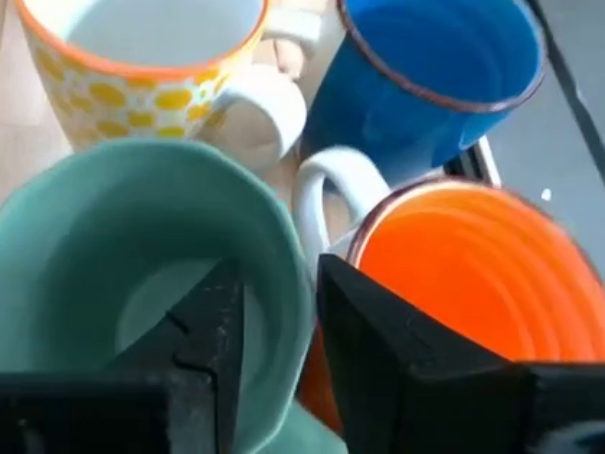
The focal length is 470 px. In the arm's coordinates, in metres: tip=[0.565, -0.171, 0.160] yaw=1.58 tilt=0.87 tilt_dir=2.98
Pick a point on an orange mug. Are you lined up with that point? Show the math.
Orange mug: pixel (477, 281)
Where the gripper would land if lowered straight down: (200, 371)
Gap right in the image ≈ 0.084 m
Gap up in the image ≈ 0.016 m
Image right, in the arm's axes = (cos(yaw), sin(yaw)) = (cos(1.58), sin(1.58)) = (-0.009, 1.000)
Image up, in the arm's axes = (-sin(yaw), cos(yaw)) = (-1.000, -0.009)
Move = gap right × image right + gap up × image up = 0.084 × (-0.009, 1.000) + 0.016 × (-1.000, -0.009) = (-0.017, 0.084) m
Goal = tip + move = (0.565, -0.171) + (-0.017, 0.084) = (0.548, -0.087) m
Distance to move = √((-0.017)² + 0.084²) = 0.086 m
Lined up (within 0.02 m)? 0.086 ≥ 0.02, so no
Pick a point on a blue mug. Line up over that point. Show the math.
Blue mug: pixel (440, 42)
Where the gripper would land if lowered straight down: (200, 371)
Gap right in the image ≈ 0.093 m
Gap up in the image ≈ 0.132 m
Image right, in the arm's axes = (cos(yaw), sin(yaw)) = (cos(1.58), sin(1.58)) = (-0.009, 1.000)
Image up, in the arm's axes = (-sin(yaw), cos(yaw)) = (-1.000, -0.009)
Move = gap right × image right + gap up × image up = 0.093 × (-0.009, 1.000) + 0.132 × (-1.000, -0.009) = (-0.133, 0.092) m
Goal = tip + move = (0.565, -0.171) + (-0.133, 0.092) = (0.432, -0.079) m
Distance to move = √((-0.133)² + 0.092²) = 0.162 m
Already lined up (within 0.02 m)? 0.162 ≥ 0.02, so no
